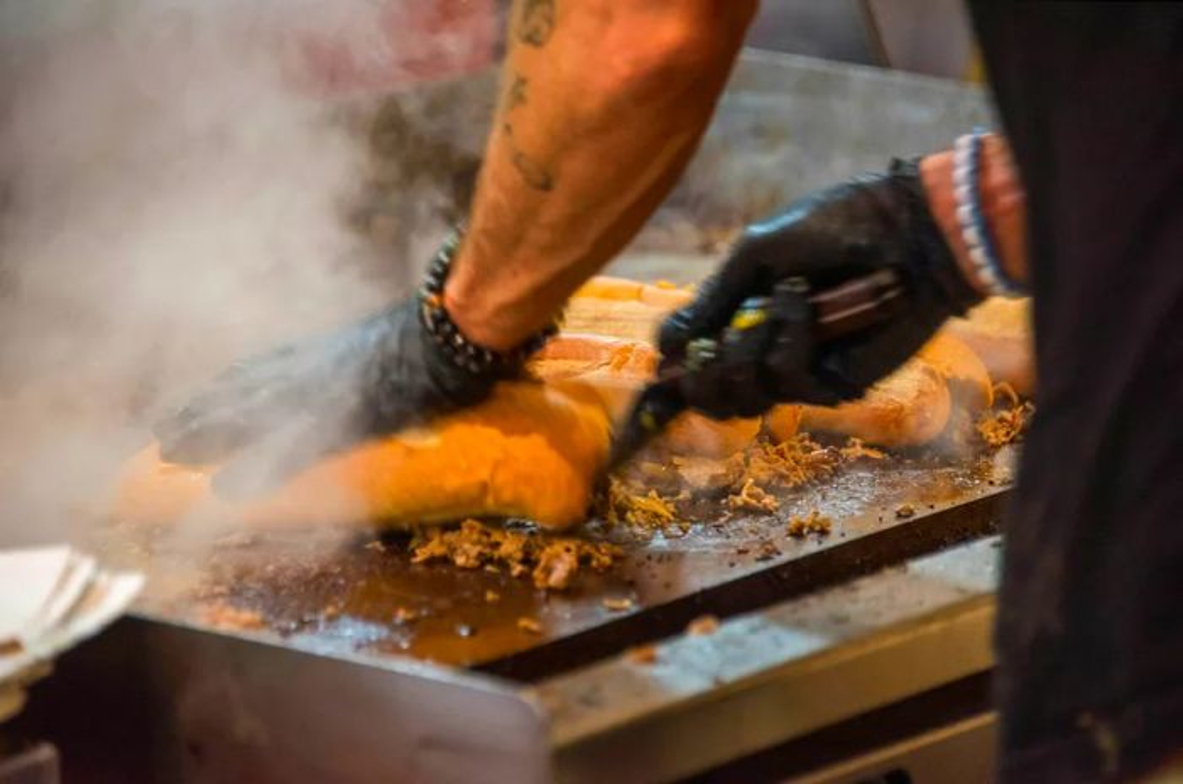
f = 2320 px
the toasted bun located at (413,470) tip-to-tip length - 0.253m
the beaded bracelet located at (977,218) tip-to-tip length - 0.071m
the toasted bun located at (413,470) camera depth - 1.178m
